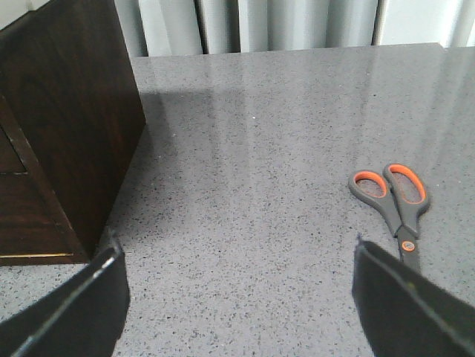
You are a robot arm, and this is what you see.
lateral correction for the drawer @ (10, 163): Left.
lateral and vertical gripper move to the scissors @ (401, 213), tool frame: Right 16.2 cm, down 9.6 cm.
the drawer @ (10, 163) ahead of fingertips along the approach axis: 15.9 cm.
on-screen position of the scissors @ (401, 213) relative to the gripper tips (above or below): Above.
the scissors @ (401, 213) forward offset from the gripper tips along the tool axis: 22.3 cm.
